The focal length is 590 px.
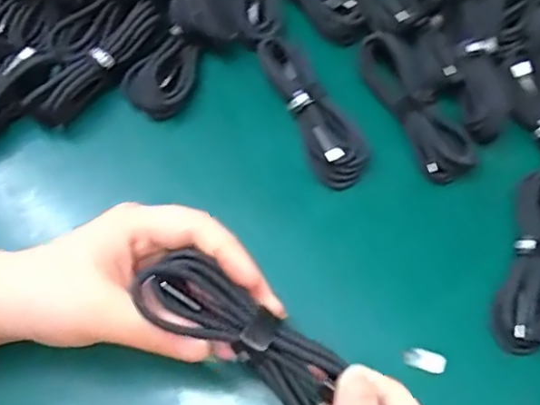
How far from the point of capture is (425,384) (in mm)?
346

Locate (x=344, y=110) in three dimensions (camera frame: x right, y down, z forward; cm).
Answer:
(4.9, -6.1, 38.6)

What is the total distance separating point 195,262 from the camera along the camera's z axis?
254 mm

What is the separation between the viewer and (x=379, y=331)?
0.354 meters

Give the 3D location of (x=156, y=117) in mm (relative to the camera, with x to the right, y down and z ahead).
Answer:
(-76, -57, 398)

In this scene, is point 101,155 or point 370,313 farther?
point 101,155

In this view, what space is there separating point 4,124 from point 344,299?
0.247 meters

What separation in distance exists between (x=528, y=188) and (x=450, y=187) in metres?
0.048

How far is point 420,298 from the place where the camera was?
0.355 metres

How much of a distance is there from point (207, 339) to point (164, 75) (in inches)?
8.26

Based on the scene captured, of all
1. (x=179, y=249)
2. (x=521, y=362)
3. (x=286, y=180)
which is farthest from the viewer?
(x=286, y=180)

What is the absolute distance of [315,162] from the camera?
1.232ft

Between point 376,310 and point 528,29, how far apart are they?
215 mm

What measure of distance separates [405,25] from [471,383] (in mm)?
241

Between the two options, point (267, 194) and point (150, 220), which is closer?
point (150, 220)

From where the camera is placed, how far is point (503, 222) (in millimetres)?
360

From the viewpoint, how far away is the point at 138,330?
24.7 cm

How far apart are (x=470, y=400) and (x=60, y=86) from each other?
12.55 inches

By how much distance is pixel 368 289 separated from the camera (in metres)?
0.359

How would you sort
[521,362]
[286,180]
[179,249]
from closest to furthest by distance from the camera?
[179,249]
[521,362]
[286,180]

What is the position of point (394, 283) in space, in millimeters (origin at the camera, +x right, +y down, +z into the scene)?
(77, 50, 358)

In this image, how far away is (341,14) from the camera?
0.407 meters

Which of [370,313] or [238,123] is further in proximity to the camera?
[238,123]
